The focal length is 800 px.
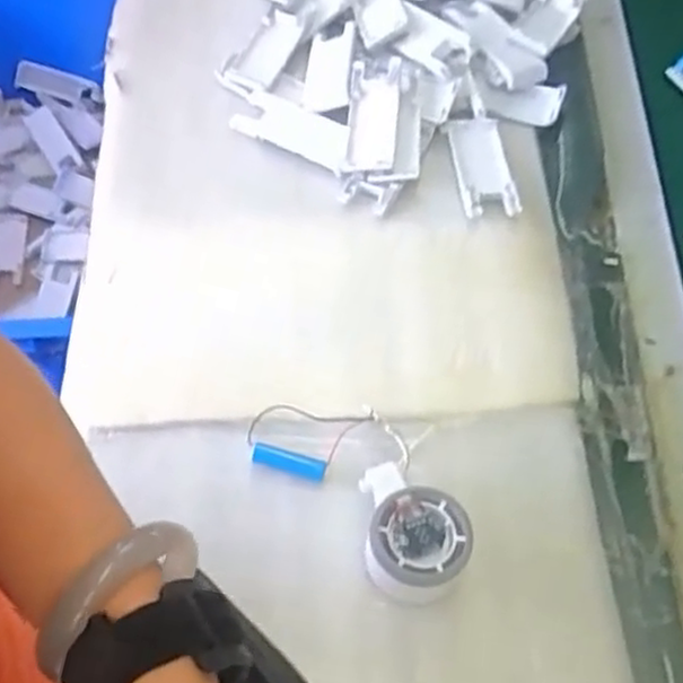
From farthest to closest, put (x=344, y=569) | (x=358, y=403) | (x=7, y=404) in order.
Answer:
(x=358, y=403), (x=344, y=569), (x=7, y=404)

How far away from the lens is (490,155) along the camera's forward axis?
681 mm

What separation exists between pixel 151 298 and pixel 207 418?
110mm

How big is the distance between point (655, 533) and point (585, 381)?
111 mm

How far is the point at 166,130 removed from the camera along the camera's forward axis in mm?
685

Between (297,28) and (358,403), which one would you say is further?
(297,28)

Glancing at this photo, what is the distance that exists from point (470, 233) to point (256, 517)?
27.6 cm

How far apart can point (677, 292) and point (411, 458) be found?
0.242 m

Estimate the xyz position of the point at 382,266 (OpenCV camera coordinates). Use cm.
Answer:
(2.8, -5.4, 62.1)

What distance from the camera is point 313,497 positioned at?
1.710 feet

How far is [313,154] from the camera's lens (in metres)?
0.674

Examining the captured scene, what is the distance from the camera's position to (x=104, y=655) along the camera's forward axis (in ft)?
0.837

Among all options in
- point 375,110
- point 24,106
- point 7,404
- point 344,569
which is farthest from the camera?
point 24,106

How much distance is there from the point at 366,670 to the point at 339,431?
0.155m

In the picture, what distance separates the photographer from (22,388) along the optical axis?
315 millimetres

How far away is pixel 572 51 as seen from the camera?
0.749m

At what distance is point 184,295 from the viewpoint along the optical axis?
0.602 meters

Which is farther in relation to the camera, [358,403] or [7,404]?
[358,403]

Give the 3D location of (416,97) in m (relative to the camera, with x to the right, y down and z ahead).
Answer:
(0.057, -0.197, 0.694)

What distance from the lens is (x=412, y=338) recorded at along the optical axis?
58.1 cm

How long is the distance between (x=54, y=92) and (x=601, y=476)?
2.777 ft

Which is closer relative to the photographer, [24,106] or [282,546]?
[282,546]

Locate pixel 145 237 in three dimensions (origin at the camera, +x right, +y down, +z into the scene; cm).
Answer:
(-15.4, -8.0, 62.2)
